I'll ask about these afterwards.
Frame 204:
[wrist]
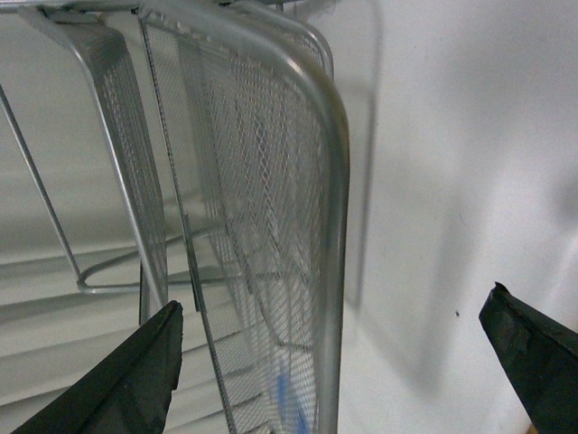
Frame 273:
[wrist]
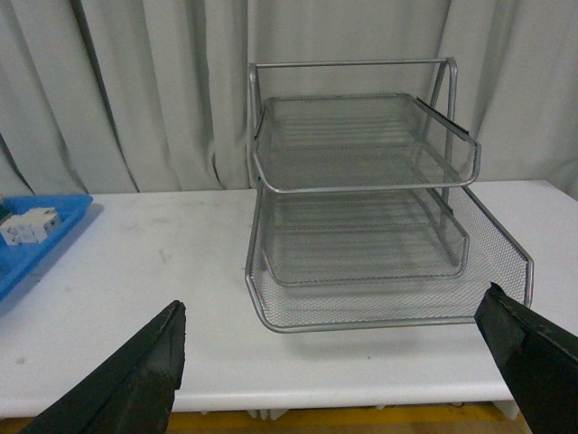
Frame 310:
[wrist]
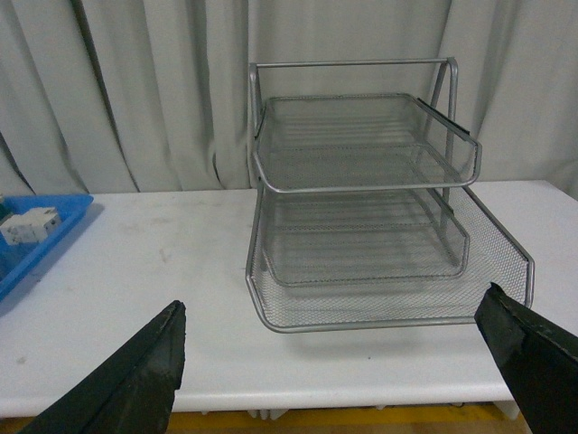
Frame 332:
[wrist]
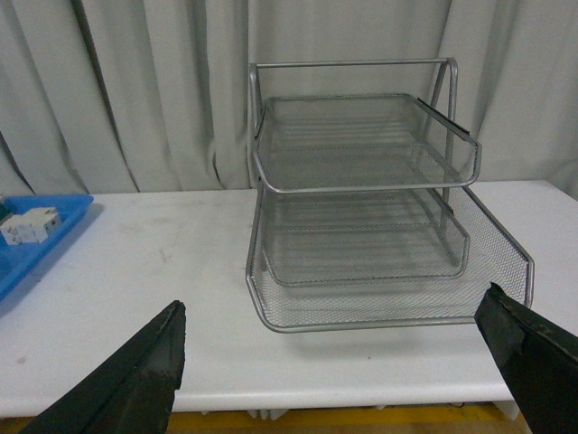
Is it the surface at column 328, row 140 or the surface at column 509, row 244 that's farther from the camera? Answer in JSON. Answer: {"result": "surface at column 328, row 140"}
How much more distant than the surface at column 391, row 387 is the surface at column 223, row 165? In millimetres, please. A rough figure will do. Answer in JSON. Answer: {"result_mm": 343}
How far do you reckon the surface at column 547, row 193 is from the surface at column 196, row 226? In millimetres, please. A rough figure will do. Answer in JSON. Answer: {"result_mm": 684}
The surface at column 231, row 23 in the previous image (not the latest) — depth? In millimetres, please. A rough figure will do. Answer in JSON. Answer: {"result_mm": 573}
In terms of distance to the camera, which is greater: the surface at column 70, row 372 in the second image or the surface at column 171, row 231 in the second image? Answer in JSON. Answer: {"result": "surface at column 171, row 231 in the second image"}
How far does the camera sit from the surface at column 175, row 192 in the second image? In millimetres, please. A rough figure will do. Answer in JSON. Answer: {"result_mm": 757}
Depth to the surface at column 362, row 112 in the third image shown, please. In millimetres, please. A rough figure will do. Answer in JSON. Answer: {"result_mm": 671}
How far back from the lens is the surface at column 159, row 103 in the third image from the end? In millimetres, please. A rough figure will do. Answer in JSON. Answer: {"result_mm": 656}
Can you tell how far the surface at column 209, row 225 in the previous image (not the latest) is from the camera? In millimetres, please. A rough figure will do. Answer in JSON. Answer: {"result_mm": 644}
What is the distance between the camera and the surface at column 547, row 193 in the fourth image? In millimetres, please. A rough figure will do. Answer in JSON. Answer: {"result_mm": 706}
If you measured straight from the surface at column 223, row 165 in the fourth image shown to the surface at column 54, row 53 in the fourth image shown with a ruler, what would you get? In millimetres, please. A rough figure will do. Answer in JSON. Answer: {"result_mm": 329}
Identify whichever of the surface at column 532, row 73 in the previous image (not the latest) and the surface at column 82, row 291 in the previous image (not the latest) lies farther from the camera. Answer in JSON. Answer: {"result": "surface at column 532, row 73 in the previous image (not the latest)"}
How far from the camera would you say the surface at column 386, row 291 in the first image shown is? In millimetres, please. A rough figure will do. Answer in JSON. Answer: {"result_mm": 265}
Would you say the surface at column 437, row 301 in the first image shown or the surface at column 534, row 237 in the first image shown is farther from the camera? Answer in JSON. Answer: {"result": "surface at column 437, row 301 in the first image shown"}
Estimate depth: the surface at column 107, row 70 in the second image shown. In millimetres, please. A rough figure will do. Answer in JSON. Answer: {"result_mm": 604}
